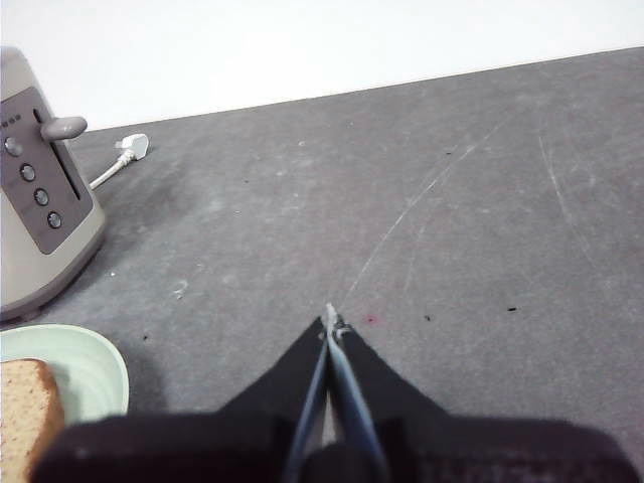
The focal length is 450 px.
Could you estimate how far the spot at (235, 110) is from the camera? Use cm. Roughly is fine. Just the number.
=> 76
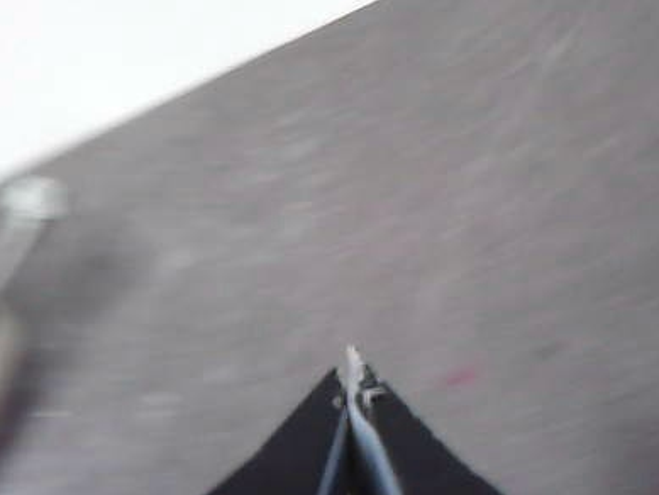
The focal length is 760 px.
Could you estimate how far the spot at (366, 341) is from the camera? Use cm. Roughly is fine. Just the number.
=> 35
